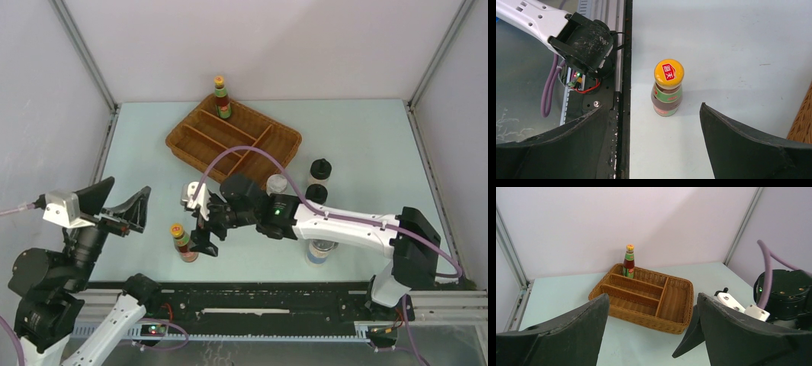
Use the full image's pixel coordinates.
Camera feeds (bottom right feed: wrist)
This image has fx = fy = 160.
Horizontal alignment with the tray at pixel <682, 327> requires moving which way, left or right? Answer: right
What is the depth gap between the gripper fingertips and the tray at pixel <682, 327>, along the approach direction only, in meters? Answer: 0.140 m
